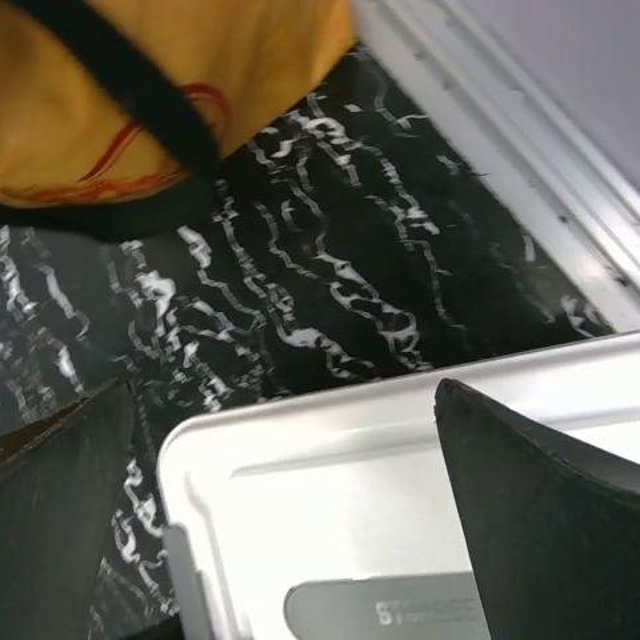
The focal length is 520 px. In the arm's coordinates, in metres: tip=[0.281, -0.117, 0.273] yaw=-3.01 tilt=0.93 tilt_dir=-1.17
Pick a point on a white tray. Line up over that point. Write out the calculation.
White tray: pixel (288, 494)
Spot straight below the gripper: (406, 355)
Error right in the image ≈ -0.037 m
Error up in the image ≈ -0.062 m
Image right, in the arm's axes = (cos(yaw), sin(yaw)) = (cos(-3.01), sin(-3.01)) = (-0.991, -0.131)
Image up, in the arm's axes = (-sin(yaw), cos(yaw)) = (0.131, -0.991)
Move = error right * image right + error up * image up = -0.037 * (-0.991, -0.131) + (-0.062) * (0.131, -0.991) = (0.029, 0.066) m
Target = tip + move = (0.281, -0.117) + (0.029, 0.066) = (0.310, -0.051) m
Length of the move = sqrt(0.029^2 + 0.066^2) = 0.072 m
Lined up already (within 0.02 m)? 0.072 >= 0.02, so no
